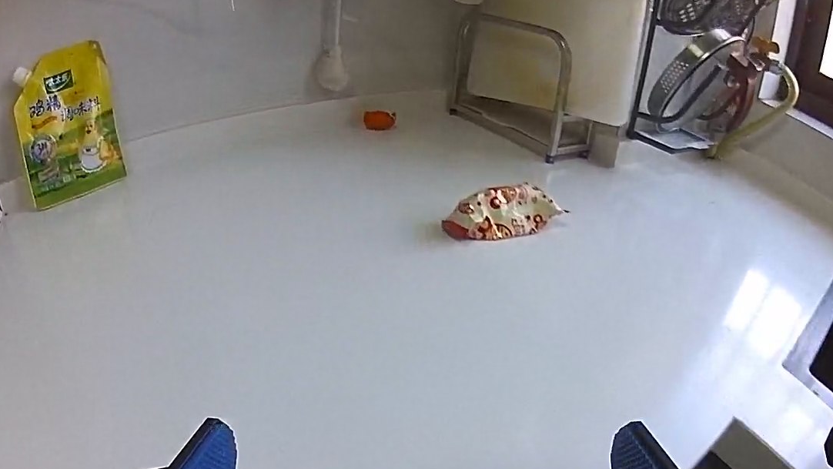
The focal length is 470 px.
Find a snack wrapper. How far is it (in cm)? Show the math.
Location: (502, 212)
Edges: (499, 186), (506, 238)
Size in pixels = √((506 - 499)² + (238 - 186)²) = 52 px
True size ≈ 4.7 cm
Distance from the camera = focal length × true size / size in pixels = 470 × 4.7 / 52 = 42.5 cm
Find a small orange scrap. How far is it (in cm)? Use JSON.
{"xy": [379, 120], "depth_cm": 61.4}
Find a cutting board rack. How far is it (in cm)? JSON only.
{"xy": [564, 85], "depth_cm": 50.8}
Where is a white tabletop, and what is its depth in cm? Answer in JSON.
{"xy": [348, 332], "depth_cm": 30.3}
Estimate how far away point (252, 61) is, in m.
0.52
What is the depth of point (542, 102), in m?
0.56
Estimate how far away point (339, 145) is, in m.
0.57
